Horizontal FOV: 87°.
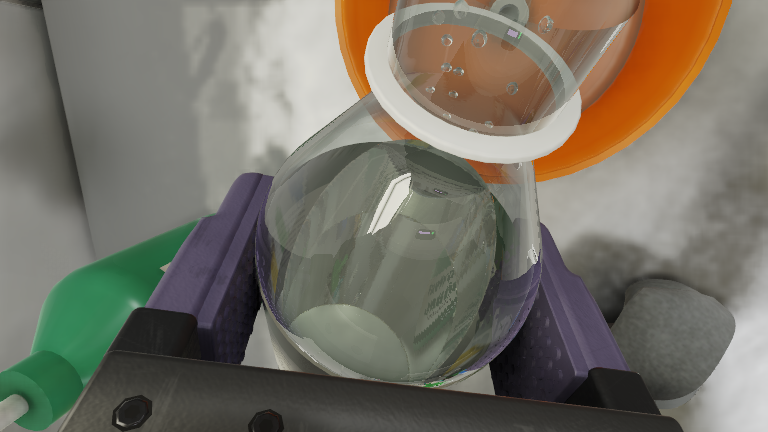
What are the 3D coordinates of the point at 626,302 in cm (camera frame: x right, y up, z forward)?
(15.8, -5.6, 26.4)

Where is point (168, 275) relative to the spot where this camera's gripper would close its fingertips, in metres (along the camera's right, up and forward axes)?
(-0.044, -0.003, -0.050)

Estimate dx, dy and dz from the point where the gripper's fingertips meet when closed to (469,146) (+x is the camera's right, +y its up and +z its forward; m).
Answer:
(0.010, 0.018, -0.080)

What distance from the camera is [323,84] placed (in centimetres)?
27.9

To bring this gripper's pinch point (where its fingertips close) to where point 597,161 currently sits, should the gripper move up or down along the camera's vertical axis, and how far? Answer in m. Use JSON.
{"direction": "up", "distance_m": 0.035}

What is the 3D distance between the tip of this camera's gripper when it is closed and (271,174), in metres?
0.199

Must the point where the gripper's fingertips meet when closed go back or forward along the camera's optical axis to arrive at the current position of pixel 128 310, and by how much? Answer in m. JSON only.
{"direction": "forward", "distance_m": 0.073}

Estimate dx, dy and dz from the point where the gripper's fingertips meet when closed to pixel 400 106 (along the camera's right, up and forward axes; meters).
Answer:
(0.001, 0.023, -0.078)

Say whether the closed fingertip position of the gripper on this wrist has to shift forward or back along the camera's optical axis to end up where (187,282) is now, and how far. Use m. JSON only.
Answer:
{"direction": "back", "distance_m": 0.051}

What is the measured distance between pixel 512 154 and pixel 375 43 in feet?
0.083

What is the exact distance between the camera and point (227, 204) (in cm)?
10.2

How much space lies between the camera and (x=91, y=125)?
1.077 feet

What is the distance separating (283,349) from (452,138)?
7.9cm

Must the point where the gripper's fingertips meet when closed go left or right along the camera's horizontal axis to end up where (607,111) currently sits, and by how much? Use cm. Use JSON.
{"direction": "right", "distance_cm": 11.9}

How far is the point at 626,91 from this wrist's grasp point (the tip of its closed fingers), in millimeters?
170

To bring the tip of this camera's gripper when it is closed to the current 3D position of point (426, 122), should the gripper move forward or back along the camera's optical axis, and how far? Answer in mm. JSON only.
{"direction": "back", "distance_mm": 79}

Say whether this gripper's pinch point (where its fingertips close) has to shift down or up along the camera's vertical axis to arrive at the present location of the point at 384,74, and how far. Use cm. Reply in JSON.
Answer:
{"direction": "up", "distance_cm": 2.8}

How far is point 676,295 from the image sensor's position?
231 millimetres

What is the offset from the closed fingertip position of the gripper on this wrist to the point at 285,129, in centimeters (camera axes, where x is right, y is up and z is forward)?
(-7.2, 7.1, 16.3)
